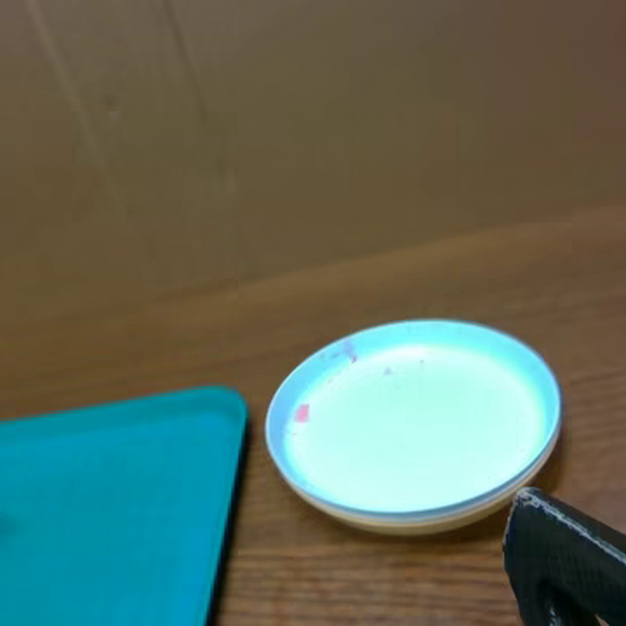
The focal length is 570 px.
Give me the width of the white plate, please.

~7.1 inches.

